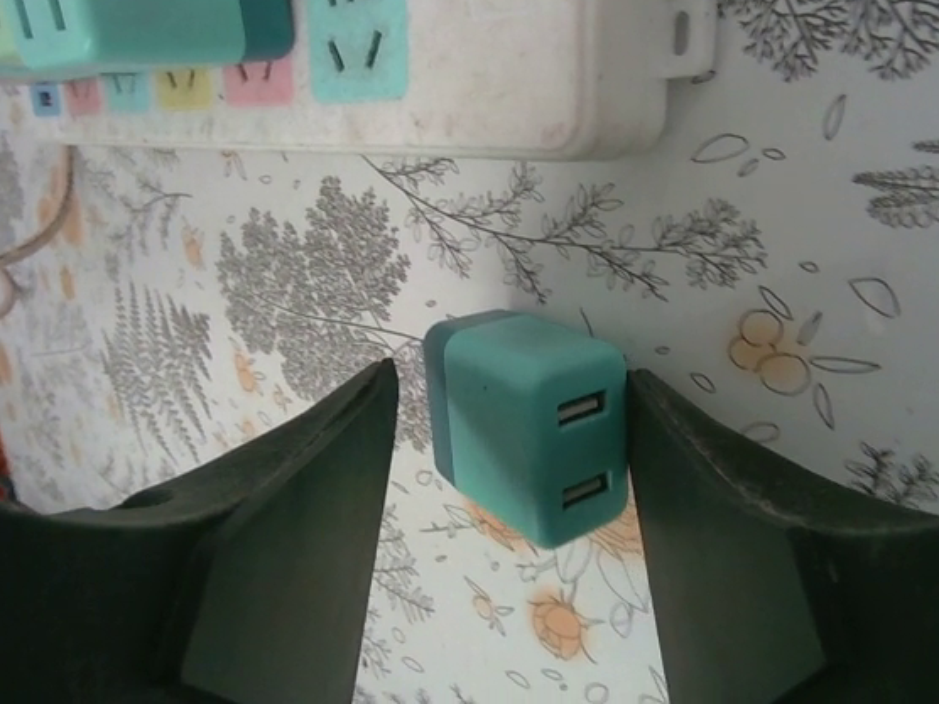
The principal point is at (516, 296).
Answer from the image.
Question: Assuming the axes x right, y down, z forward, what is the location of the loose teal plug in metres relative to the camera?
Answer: (0.003, 0.024, 0.124)

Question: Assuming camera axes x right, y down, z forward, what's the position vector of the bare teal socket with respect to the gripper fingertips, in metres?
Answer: (-0.033, -0.080, -0.008)

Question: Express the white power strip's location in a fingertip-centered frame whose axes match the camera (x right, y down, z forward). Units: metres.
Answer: (-0.001, -0.061, -0.030)

